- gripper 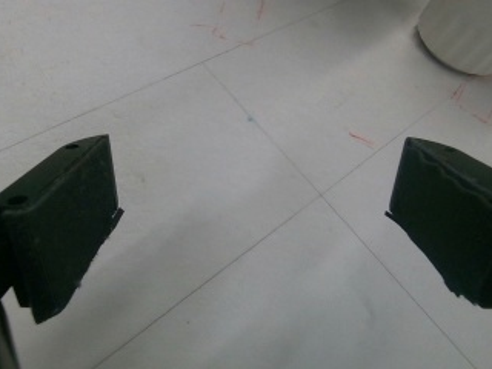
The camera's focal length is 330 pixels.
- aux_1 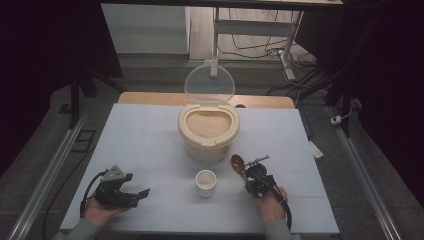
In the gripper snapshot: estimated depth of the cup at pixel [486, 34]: 182 millimetres.
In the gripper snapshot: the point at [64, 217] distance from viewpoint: 69 millimetres.
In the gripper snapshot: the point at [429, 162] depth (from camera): 81 millimetres.
